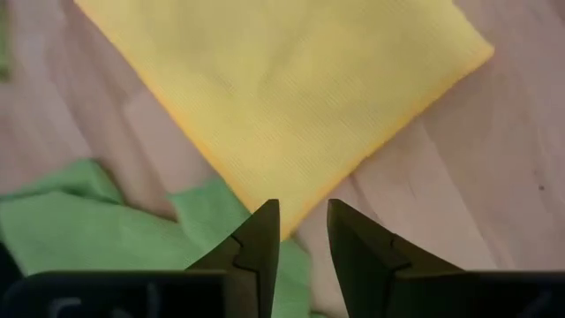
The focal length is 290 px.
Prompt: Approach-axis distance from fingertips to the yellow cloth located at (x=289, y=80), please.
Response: 7.3 cm

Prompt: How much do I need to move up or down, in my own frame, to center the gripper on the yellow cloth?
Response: up 4.1 cm

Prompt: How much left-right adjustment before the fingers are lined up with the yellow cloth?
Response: left 0.5 cm

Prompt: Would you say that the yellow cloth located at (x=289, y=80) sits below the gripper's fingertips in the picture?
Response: no

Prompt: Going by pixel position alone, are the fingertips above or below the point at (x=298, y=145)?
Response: below

